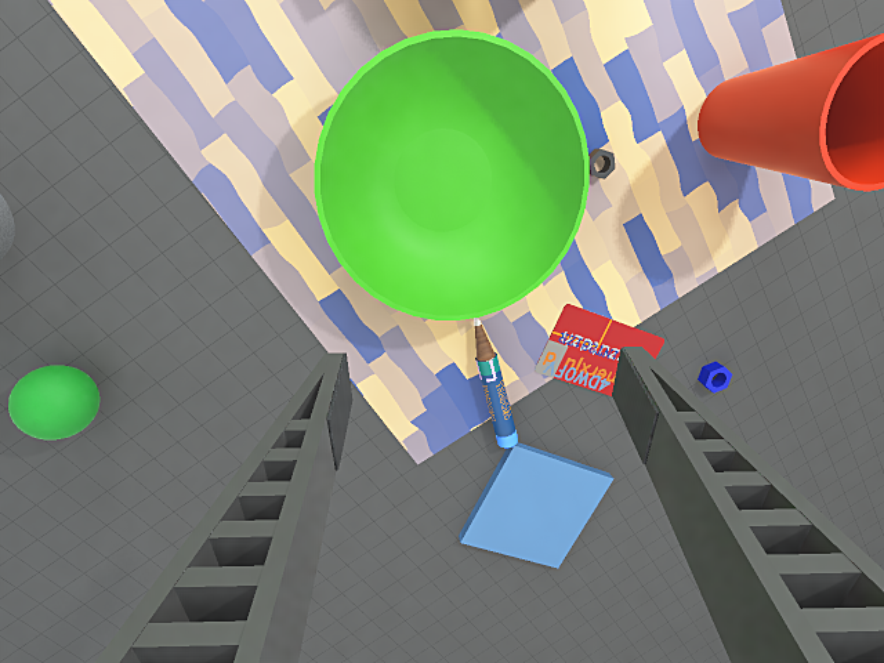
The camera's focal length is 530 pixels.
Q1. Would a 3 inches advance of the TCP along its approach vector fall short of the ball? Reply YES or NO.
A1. YES

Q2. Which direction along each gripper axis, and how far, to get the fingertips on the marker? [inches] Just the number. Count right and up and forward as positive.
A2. +1, -6, +7

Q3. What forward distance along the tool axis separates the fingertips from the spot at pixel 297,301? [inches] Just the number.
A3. 8

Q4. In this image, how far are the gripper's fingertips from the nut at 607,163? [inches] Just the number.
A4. 10

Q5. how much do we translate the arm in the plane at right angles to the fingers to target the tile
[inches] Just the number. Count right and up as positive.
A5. +3, -10

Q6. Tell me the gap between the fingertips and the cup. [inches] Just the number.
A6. 9

